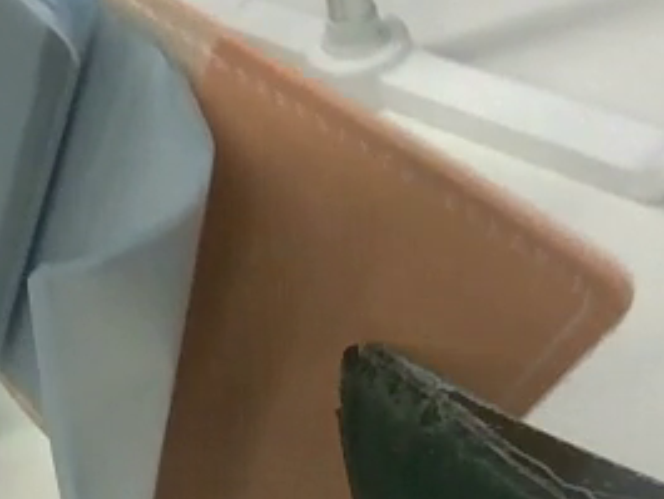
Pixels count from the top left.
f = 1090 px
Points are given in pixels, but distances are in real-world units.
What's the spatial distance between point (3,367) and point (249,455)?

5.3 cm

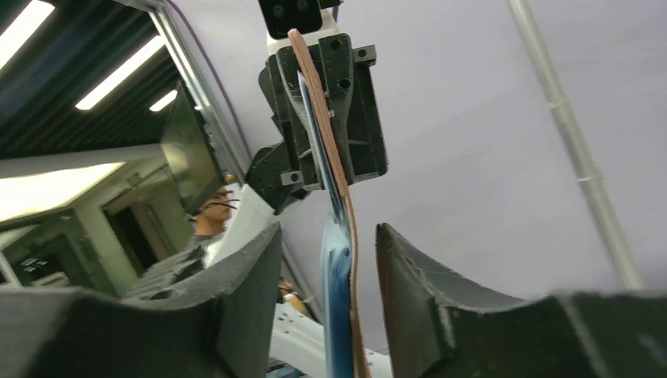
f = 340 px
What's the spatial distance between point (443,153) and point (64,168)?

437.4 cm

